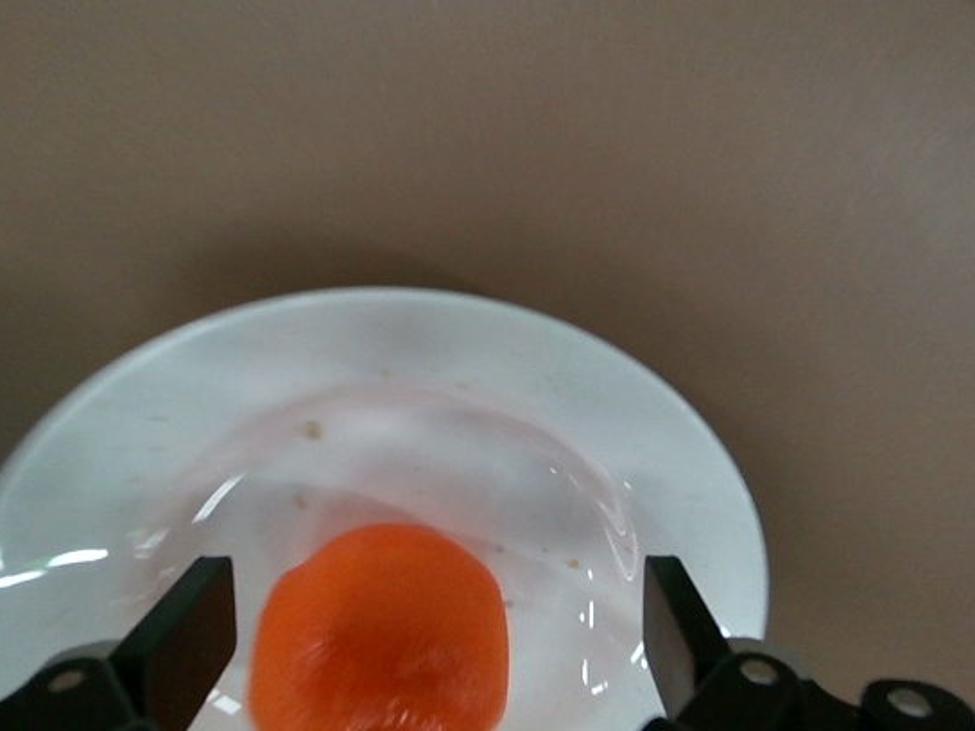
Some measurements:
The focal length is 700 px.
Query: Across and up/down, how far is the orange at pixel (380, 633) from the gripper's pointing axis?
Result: left: 0.6 inches, down: 0.8 inches
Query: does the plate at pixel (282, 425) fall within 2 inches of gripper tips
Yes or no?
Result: no
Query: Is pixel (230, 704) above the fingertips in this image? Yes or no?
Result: no
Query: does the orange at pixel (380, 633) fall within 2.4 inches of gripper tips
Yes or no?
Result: yes
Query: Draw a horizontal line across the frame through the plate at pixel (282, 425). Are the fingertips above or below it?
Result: below
